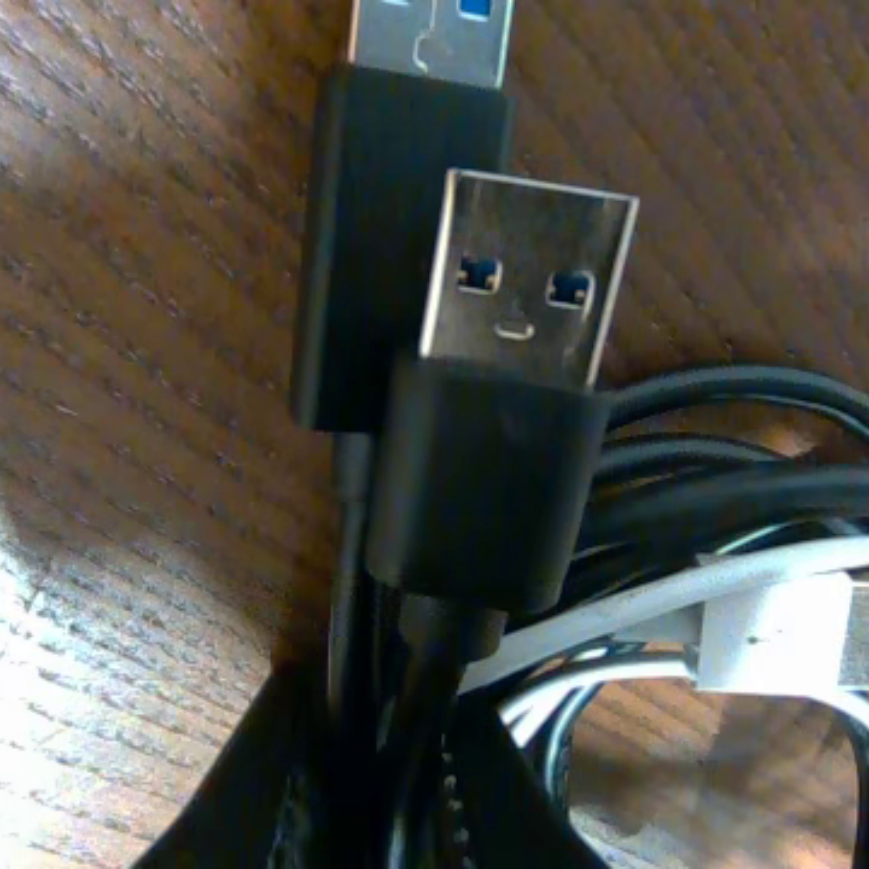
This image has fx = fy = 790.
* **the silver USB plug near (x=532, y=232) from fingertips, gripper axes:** right: 0.01 m, up: 0.06 m, back: 0.02 m
